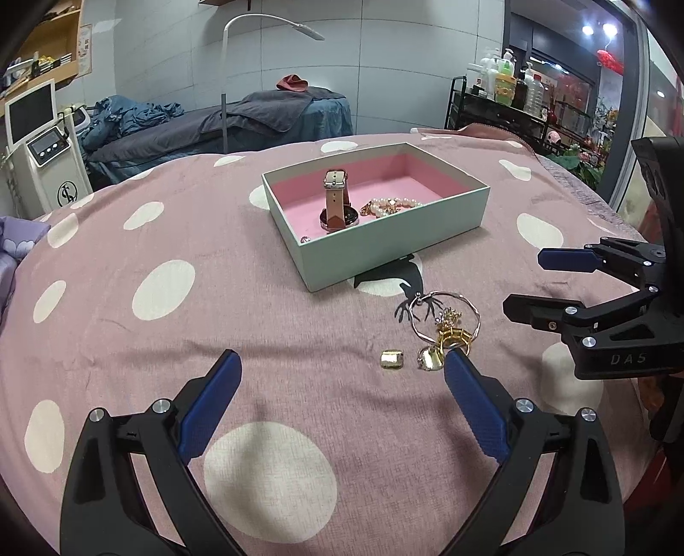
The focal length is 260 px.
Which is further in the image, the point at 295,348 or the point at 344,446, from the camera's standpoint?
the point at 295,348

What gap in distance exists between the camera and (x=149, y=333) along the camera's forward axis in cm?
16.0

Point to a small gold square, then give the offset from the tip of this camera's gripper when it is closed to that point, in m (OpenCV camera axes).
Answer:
(393,358), offset (0.033, 0.017, 0.026)

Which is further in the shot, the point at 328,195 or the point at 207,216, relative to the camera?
the point at 207,216

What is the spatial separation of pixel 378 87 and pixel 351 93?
6.14 inches

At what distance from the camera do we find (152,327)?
165 millimetres

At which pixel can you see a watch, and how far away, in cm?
(336, 200), 23.4 cm

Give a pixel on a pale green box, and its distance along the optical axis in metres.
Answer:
(384, 248), 0.211 metres

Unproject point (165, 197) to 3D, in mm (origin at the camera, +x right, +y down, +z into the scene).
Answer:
(-273, -122, 328)

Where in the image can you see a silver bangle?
(444, 316)

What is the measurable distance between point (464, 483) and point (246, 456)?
0.11 meters

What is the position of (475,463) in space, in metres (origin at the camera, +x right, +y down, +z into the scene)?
(0.070, 0.099, 0.098)

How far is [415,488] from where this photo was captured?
94 mm

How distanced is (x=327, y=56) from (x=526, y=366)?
155.1 centimetres

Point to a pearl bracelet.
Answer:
(393,204)

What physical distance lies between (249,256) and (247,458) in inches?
6.70

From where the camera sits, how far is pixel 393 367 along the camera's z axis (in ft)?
0.50

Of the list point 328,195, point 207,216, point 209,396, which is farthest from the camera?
point 207,216

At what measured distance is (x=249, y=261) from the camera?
22.4cm

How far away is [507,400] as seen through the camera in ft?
0.23

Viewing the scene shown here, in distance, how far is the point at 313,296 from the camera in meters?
0.20

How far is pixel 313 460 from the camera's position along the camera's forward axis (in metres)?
0.11
